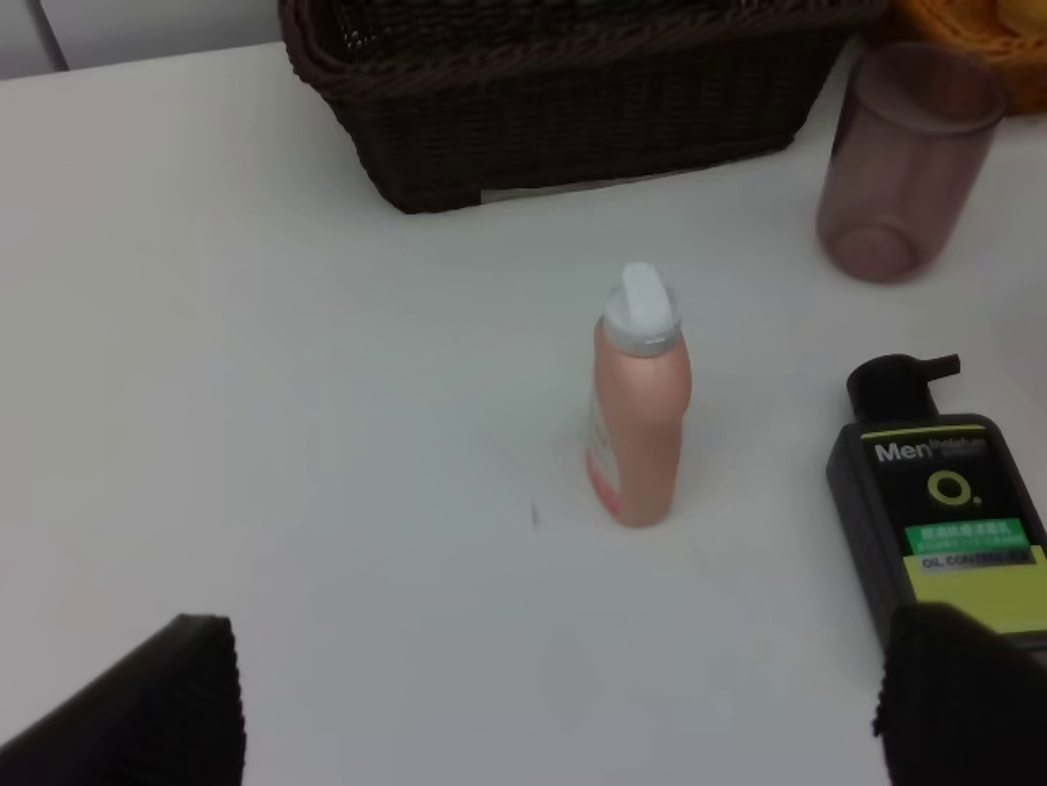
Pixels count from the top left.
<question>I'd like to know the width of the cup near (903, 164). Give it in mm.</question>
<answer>63 mm</answer>
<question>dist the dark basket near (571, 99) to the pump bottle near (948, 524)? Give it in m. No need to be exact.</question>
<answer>0.26 m</answer>
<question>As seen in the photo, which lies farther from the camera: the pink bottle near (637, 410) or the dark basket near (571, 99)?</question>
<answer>The dark basket</answer>
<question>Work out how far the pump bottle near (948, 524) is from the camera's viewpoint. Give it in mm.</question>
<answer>371 mm</answer>
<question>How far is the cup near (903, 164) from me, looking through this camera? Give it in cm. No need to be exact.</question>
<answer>43 cm</answer>
